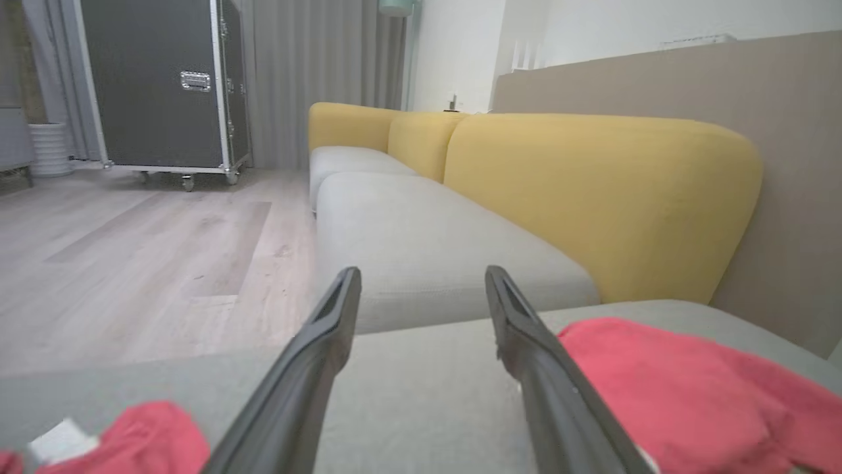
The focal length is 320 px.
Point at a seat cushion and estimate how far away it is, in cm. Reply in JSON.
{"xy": [402, 229], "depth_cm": 75.0}
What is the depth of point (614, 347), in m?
0.25
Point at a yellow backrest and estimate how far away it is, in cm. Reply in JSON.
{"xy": [629, 188], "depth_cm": 68.6}
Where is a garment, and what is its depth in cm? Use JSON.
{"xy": [714, 409], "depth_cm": 20.8}
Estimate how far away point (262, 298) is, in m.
1.07
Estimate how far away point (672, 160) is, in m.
0.62
